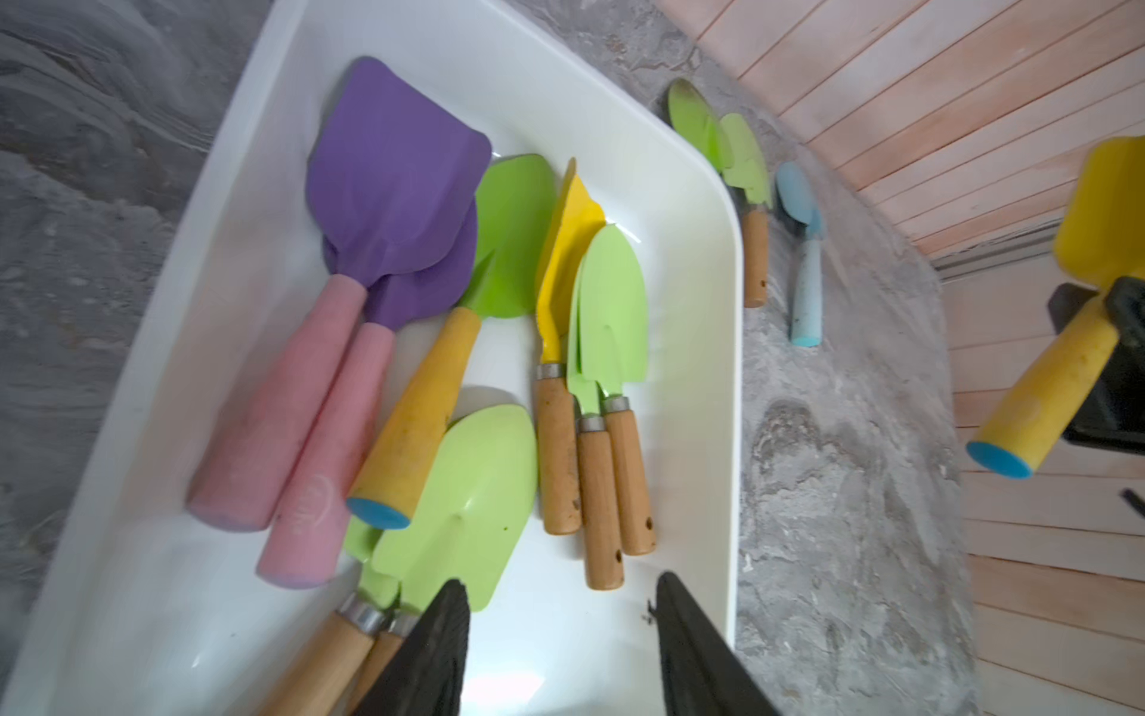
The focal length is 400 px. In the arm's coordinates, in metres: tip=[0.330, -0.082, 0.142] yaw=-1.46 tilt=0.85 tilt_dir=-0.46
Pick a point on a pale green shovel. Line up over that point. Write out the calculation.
Pale green shovel: pixel (459, 496)
Going straight down, the gripper lands at: (440, 528)
Offset right in the image ≈ 0.007 m
Offset up in the image ≈ 0.012 m
Image right, in the arm's axes = (cos(yaw), sin(yaw)) = (cos(-1.46), sin(-1.46)) = (0.111, -0.994)
Image up, in the arm's axes = (-sin(yaw), cos(yaw)) = (0.994, 0.111)
Move = offset right × image right + offset up × image up = 0.007 × (0.111, -0.994) + 0.012 × (0.994, 0.111) = (0.013, -0.006) m
New position = tip + move = (0.330, -0.082) + (0.013, -0.006) = (0.343, -0.088) m
Length of the move = √(0.013² + (-0.006)²) = 0.014 m
Lined up before moving (within 0.02 m)? 0.014 < 0.02, so yes
